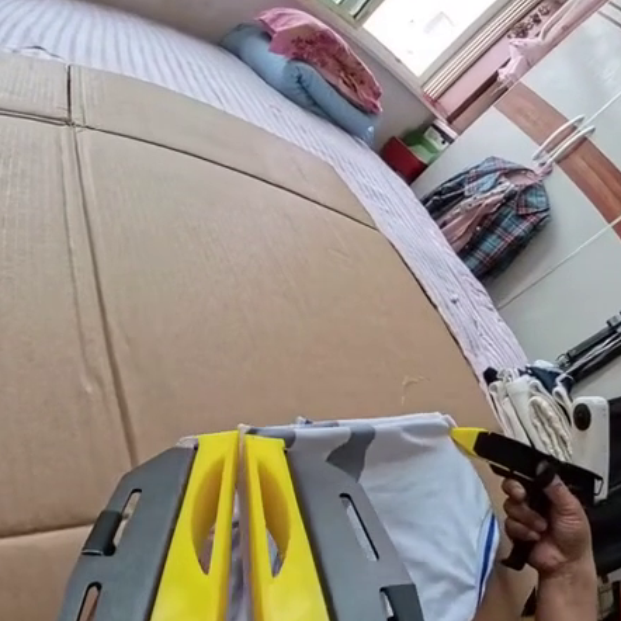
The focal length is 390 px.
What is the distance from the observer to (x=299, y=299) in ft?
1.851

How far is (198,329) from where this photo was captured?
0.390 metres

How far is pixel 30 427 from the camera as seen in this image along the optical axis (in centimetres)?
21.4

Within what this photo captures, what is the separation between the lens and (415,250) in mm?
1346

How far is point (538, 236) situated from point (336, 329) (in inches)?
92.53

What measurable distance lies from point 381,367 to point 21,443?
49.3cm

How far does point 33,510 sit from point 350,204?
40.58 inches

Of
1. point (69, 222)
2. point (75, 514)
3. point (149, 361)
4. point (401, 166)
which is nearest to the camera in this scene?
point (75, 514)

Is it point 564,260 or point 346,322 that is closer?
point 346,322

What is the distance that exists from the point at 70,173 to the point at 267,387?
14.37 inches

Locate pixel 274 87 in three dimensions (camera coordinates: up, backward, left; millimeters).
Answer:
(1065, -1790, 120)

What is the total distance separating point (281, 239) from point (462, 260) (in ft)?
6.847

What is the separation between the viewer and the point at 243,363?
0.400m

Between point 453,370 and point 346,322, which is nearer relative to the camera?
point 346,322

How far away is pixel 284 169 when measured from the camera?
931mm

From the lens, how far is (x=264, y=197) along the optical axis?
743 millimetres

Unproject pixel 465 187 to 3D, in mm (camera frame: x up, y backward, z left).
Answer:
(835, -2541, -1011)

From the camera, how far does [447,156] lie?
9.548 ft

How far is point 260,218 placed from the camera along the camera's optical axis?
2.179 ft

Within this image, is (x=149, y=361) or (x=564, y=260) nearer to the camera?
(x=149, y=361)

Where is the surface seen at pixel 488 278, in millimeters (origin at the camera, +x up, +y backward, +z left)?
(249, -2481, -1126)

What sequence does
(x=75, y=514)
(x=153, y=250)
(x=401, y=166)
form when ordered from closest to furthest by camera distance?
1. (x=75, y=514)
2. (x=153, y=250)
3. (x=401, y=166)

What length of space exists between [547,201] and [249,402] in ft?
8.529
